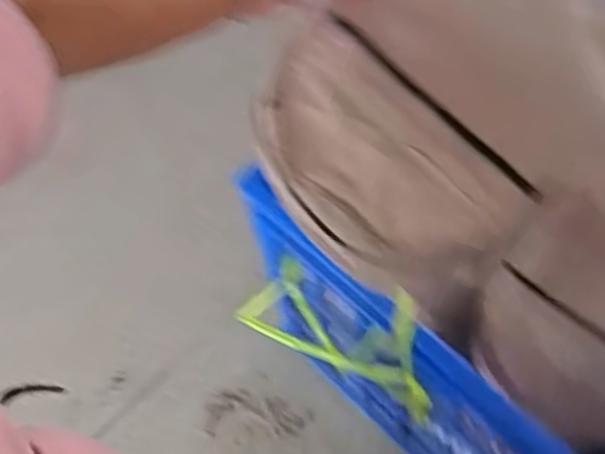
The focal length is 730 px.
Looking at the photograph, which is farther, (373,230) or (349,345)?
(349,345)

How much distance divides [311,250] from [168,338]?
0.51m

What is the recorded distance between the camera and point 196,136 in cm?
129.9

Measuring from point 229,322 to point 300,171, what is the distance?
737mm

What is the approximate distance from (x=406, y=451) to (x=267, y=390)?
26.4 cm

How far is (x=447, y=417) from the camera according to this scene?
101.1 cm

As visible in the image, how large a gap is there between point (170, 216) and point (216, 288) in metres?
0.15

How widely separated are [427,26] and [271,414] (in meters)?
0.82

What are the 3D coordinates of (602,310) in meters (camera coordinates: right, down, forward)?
(0.392, 0.111, 0.911)

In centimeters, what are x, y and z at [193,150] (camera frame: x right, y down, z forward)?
(-18.4, -13.5, 130.7)

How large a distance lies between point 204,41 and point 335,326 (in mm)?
511

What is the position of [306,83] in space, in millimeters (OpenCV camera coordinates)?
(5, -135, 685)

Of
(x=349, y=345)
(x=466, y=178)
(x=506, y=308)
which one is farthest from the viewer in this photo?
(x=349, y=345)

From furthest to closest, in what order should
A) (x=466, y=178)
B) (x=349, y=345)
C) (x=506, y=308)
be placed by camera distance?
(x=349, y=345), (x=506, y=308), (x=466, y=178)

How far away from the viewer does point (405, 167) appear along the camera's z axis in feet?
2.11

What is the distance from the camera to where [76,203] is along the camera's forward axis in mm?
1355

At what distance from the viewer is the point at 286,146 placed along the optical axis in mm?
656

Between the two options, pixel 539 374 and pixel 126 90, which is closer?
pixel 539 374

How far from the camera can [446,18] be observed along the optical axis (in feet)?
2.27

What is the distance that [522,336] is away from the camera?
932 millimetres

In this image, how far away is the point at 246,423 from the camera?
1.31 meters

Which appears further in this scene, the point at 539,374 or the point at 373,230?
the point at 539,374

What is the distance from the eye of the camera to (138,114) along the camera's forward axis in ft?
4.29
